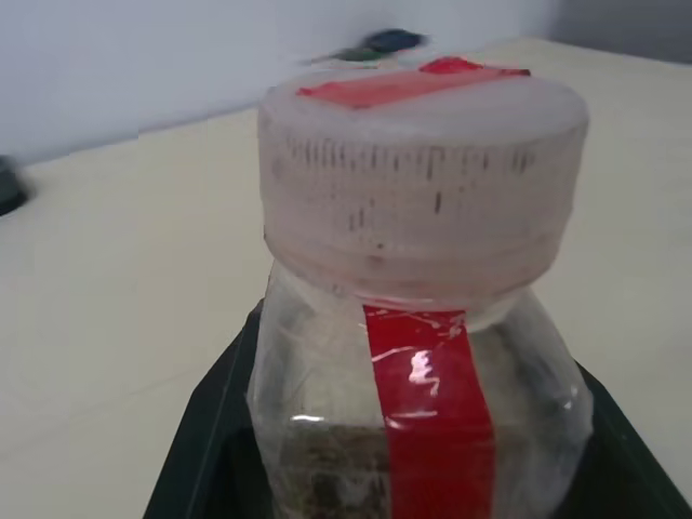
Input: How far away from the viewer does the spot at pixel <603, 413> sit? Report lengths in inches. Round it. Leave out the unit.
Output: 3
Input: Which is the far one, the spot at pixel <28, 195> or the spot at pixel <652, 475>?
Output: spot at pixel <28, 195>
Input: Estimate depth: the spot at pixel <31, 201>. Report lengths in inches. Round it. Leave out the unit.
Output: 15
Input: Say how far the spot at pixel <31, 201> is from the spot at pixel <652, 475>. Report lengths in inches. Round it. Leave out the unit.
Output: 18
